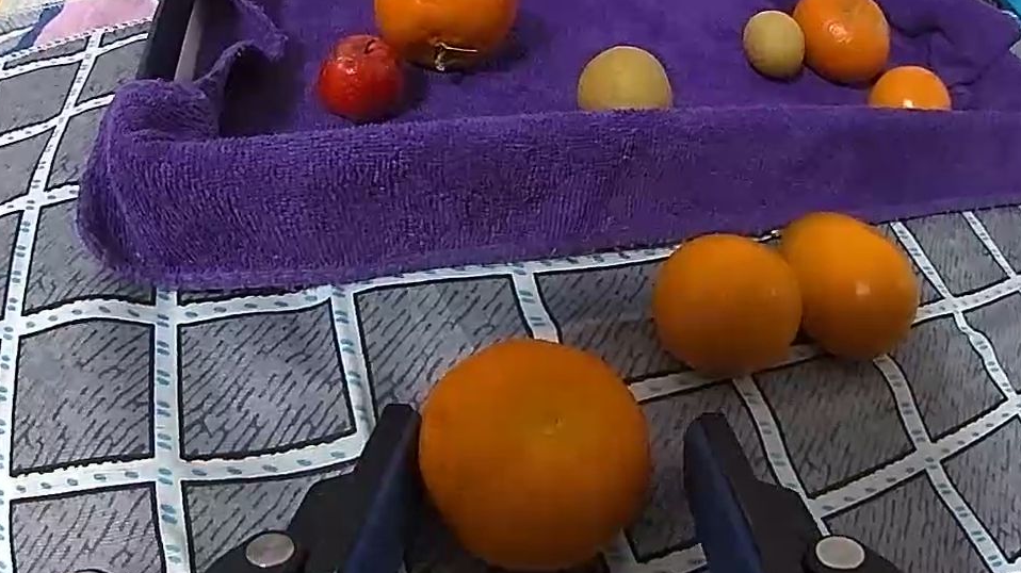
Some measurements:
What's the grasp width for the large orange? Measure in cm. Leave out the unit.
3.8
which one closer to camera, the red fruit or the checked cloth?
checked cloth
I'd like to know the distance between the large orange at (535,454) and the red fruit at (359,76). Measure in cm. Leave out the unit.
11.2
